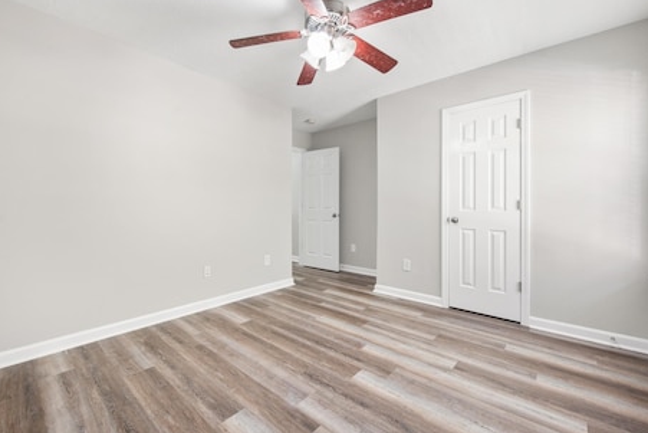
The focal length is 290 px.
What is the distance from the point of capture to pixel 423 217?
11.1ft

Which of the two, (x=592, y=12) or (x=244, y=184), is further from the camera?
(x=244, y=184)

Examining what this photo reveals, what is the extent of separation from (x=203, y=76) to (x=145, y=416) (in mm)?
2915

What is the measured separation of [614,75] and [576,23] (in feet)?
1.64

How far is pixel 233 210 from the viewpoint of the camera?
332cm

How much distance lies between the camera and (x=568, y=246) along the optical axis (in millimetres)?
2578

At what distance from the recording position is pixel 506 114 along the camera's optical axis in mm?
2816

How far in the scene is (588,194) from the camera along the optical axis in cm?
249

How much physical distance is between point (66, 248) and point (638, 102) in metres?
4.43

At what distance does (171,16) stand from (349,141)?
10.5ft

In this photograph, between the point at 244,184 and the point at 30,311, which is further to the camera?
the point at 244,184

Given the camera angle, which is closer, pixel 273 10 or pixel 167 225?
pixel 273 10

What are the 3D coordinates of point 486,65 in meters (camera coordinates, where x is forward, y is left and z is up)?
(2.89, -1.55, 1.47)

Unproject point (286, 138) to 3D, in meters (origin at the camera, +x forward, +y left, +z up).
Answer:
(3.93, 0.54, 1.07)

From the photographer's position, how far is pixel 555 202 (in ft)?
8.61

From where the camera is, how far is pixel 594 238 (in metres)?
2.47

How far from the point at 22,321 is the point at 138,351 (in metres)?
0.80

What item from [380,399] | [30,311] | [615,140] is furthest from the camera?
[615,140]

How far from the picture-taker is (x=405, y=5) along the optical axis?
58.8 inches

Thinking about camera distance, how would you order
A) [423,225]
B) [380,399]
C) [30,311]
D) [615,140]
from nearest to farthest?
[380,399]
[30,311]
[615,140]
[423,225]

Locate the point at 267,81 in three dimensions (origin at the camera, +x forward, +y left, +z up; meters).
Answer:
(3.14, 0.64, 1.49)

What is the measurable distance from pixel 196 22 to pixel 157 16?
270 mm

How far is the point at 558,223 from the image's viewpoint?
262 centimetres
